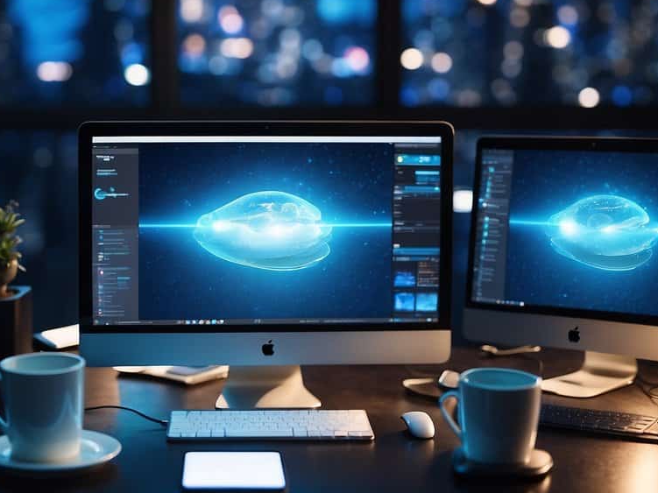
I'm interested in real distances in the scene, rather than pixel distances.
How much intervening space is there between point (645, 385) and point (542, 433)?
1.37 feet

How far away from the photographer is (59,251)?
2.54 meters

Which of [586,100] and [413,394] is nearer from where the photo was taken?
[413,394]

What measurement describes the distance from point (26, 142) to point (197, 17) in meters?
0.65

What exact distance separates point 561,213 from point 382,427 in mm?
574

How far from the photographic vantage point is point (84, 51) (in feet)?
9.38

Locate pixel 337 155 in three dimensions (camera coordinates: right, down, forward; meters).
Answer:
(0.02, -0.17, 1.64)

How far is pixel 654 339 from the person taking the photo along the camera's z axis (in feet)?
5.71

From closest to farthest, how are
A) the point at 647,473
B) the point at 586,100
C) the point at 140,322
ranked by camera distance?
the point at 647,473 → the point at 140,322 → the point at 586,100

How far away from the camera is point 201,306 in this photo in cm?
161

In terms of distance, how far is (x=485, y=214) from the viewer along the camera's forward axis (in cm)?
183

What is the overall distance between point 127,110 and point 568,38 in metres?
1.39

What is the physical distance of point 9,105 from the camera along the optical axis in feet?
8.81

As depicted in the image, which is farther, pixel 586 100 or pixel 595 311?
pixel 586 100

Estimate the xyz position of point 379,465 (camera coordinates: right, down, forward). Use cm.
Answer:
(8, 33, 137)

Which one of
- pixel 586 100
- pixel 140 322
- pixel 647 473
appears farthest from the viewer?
pixel 586 100

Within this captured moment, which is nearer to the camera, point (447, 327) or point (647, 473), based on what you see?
point (647, 473)

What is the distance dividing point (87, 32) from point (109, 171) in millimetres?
1430

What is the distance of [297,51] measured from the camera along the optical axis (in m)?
2.84

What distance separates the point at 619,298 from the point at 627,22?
142 cm

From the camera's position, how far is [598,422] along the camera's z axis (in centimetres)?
155

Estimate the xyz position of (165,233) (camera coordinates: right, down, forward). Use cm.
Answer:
(-29, -2, 161)

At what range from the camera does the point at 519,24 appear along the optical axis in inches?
113
